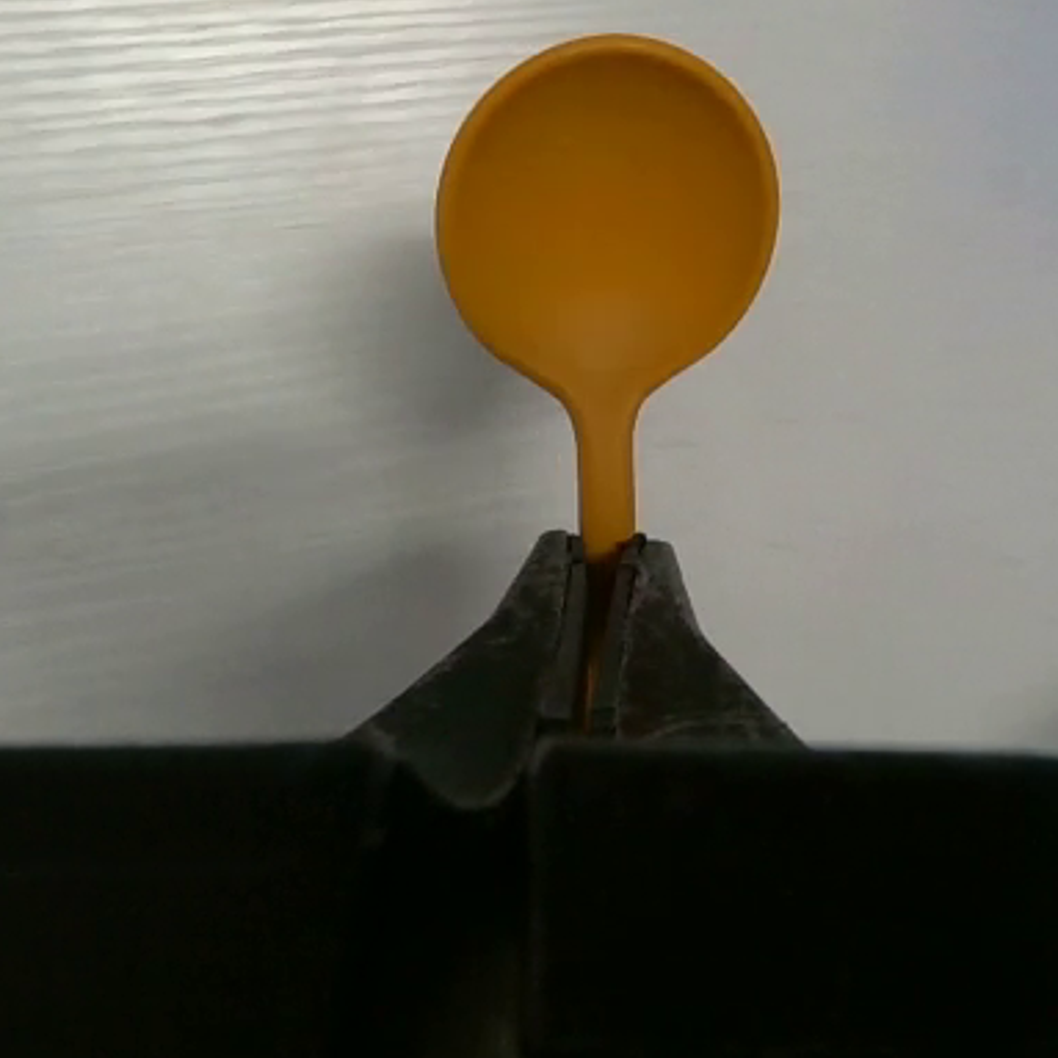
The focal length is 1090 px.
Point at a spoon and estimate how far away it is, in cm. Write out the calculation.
Pixel: (609, 214)
Edges: (490, 348), (777, 193)
Span in pixels = √((777 - 490)² + (348 - 193)²) = 326 px
Physical span ≈ 4.0 cm
Distance = focal length × physical span / span in pixels = 1090 × 4.0 / 326 = 13.4 cm
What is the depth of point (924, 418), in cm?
24.1
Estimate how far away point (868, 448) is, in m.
0.237
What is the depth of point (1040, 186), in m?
0.243
